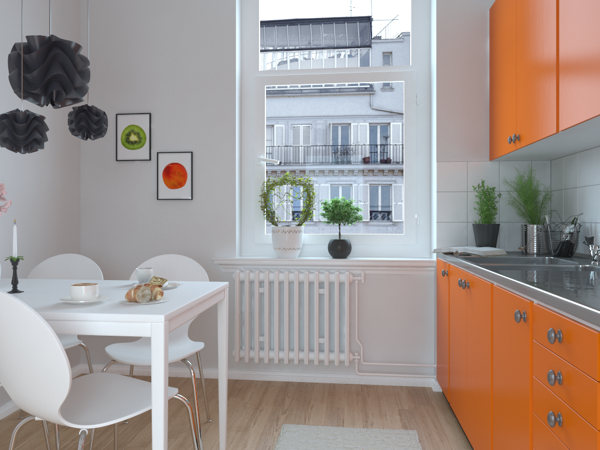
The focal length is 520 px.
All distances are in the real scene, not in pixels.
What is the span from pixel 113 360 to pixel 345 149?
6.69 feet

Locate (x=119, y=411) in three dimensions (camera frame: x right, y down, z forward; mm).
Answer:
(-525, 610, 1651)

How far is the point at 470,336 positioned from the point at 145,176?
7.55ft

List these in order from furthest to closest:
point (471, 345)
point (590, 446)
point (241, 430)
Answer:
point (241, 430)
point (471, 345)
point (590, 446)

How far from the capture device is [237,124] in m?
3.48

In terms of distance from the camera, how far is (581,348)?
1186 millimetres

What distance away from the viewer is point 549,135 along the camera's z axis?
2.20 meters

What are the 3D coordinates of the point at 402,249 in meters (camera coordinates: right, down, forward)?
(0.79, 0.20, 3.50)

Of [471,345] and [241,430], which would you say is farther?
[241,430]

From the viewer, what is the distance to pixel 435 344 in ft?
10.7

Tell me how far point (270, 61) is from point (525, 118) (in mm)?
1801

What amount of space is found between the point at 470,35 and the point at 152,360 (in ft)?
8.92

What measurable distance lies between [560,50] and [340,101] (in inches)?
64.0

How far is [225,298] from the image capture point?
7.71ft

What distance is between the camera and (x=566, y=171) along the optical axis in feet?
9.49

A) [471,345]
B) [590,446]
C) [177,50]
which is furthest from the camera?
[177,50]

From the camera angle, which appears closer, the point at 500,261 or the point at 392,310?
the point at 500,261

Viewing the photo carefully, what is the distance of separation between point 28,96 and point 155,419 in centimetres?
133

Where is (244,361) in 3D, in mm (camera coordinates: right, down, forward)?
(-268, 942, 3445)

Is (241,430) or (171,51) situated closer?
(241,430)

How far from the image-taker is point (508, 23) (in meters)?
2.76

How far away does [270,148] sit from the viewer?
3595mm

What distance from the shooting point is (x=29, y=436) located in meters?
2.53
